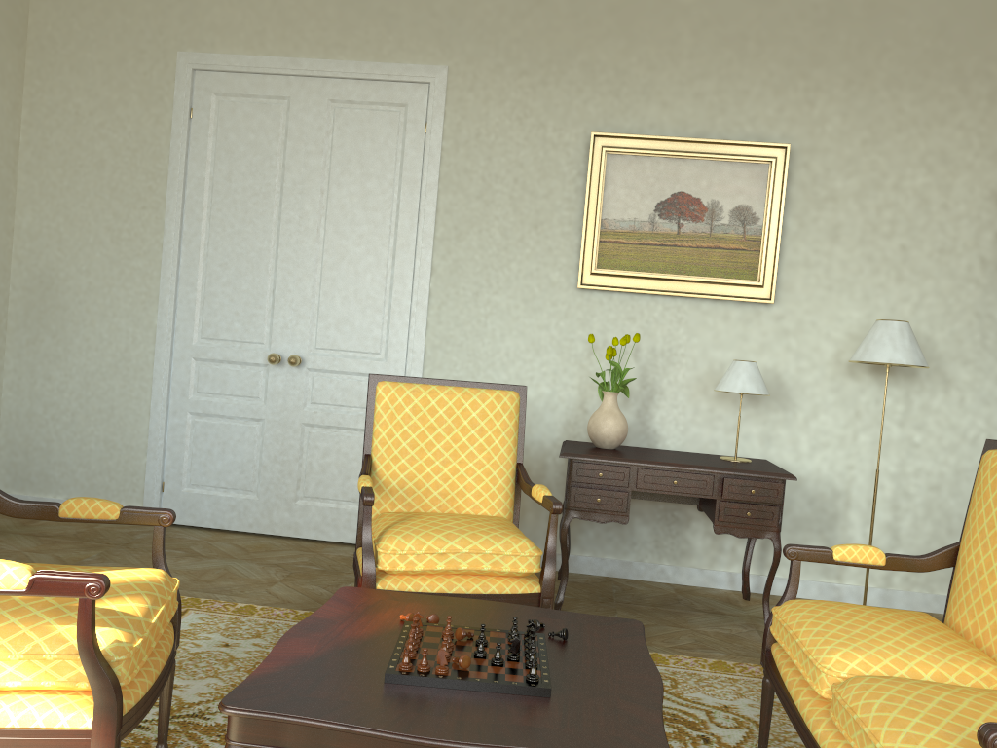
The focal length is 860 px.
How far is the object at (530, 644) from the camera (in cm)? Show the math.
Edge pixels: (529, 631), (531, 658)
Actual size ≈ 6.4 cm
Size in pixels = √((531 - 529)² + (658 - 631)²) = 27 px
Distance from the camera = focal length · actual size / size in pixels = 860 · 6.4 / 27 = 203.9 cm
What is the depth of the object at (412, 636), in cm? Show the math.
Edge pixels: (418, 616), (408, 655)
Actual size ≈ 9.3 cm
Size in pixels = √((418 - 408)² + (655 - 616)²) = 40 px
Distance from the camera = focal length · actual size / size in pixels = 860 · 9.3 / 40 = 200.0 cm
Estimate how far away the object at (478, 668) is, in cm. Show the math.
Edge pixels: (390, 655), (550, 669)
Actual size ≈ 37.9 cm
Size in pixels = √((550 - 390)² + (669 - 655)²) = 161 px
Distance from the camera = focal length · actual size / size in pixels = 860 · 37.9 / 161 = 202.4 cm
